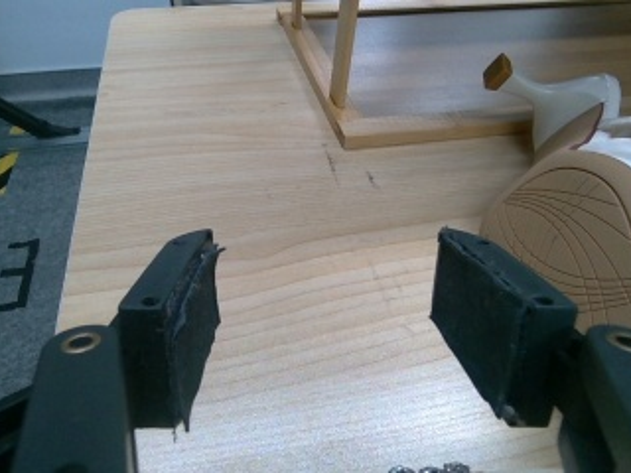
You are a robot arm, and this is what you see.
Input: From the camera, how far is the white shoe at pixel (592, 245)?
(1) 16.8cm (2) 27.9cm (3) 10.1cm
Output: 1
Input: how much deeper in the frame is the spot at (509, 219) than the spot at (452, 371)
(1) 2.9cm (2) 1.8cm (3) 1.2cm (4) 0.7cm
Output: 1
Input: What's the straight distance from the spot at (158, 383) over to the white shoe at pixel (592, 245)?
(1) 22.9cm (2) 11.7cm (3) 16.3cm (4) 8.3cm
Output: 3
Input: Give the depth of the spot at (401, 221) relative to the camera.
(1) 5.4cm (2) 11.2cm (3) 23.5cm (4) 49.2cm
Output: 3
Input: Find the real distance, not the image one, between the spot at (509, 219) and the spot at (28, 123).
(1) 230.5cm (2) 128.0cm
Output: 2
Input: What's the spatial distance between the spot at (255, 109) and the spot at (452, 371)?
(1) 8.5cm (2) 13.4cm (3) 21.1cm
Output: 3
Input: Give the 3D distance separating the spot at (405, 62) and the spot at (401, 221).
(1) 31.2cm (2) 10.7cm (3) 6.3cm (4) 18.3cm
Output: 4
